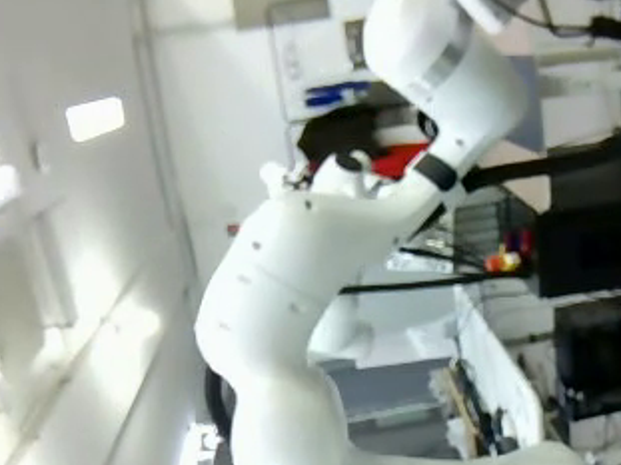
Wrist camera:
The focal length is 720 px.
Question: Could you estimate how much farther point x=416, y=426 is from the camera than point x=534, y=212?
[A] 0.76 meters [B] 1.67 meters [C] 3.66 meters [D] 8.01 meters
Answer: C

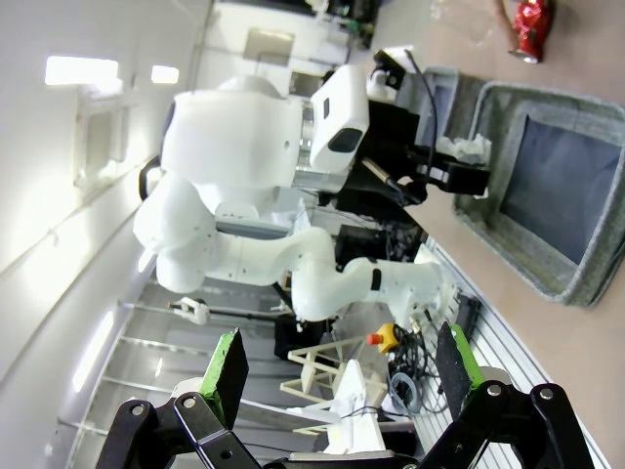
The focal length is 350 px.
Question: Could you estimate how much farther point x=447, y=302 is from the camera than point x=596, y=378?
[A] 0.57 meters [B] 0.18 meters [C] 0.32 meters [D] 0.11 meters
Answer: A

